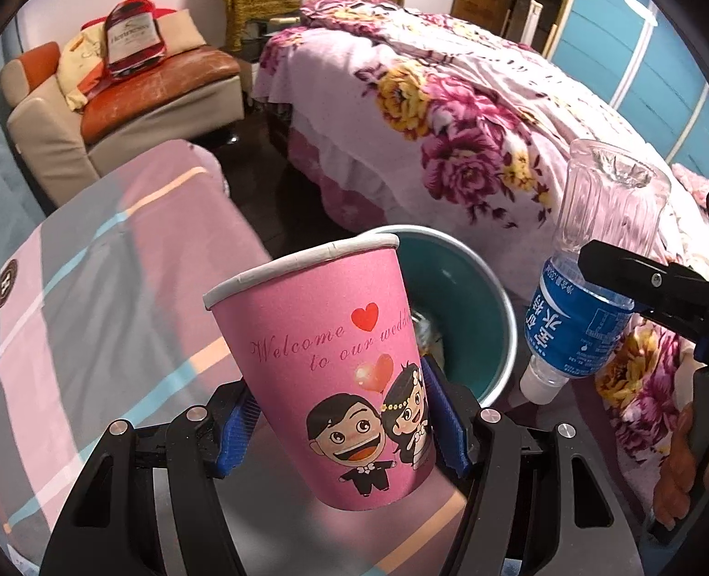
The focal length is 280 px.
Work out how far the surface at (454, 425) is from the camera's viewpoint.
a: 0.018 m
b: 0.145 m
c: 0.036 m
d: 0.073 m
d
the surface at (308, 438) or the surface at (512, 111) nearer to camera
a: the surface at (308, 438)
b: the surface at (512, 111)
a
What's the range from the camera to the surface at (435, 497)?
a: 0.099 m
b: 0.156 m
b
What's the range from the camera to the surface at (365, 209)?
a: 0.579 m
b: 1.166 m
a
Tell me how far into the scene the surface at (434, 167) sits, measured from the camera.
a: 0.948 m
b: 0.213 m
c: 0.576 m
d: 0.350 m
d
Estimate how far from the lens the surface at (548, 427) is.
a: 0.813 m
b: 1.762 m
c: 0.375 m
c
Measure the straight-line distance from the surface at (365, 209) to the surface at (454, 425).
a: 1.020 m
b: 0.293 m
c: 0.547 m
c
